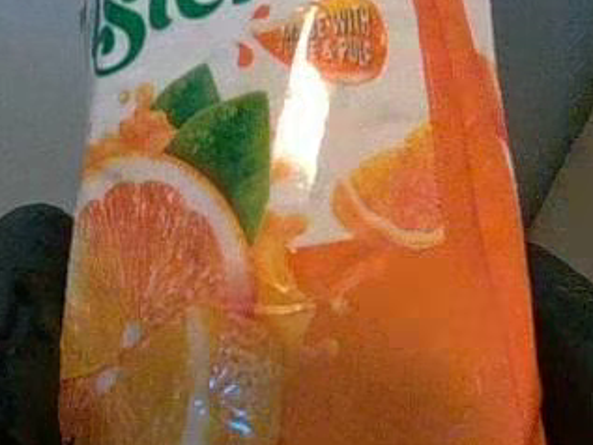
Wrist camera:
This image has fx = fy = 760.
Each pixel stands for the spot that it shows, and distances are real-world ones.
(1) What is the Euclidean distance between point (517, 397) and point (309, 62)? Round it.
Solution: 3 cm.
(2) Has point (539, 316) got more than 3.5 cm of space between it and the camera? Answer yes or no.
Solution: Yes.
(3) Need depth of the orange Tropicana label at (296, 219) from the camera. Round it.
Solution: 7 cm.
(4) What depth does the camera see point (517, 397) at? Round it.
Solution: 7 cm.
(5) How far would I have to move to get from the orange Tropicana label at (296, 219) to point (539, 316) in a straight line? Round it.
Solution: 3 cm.
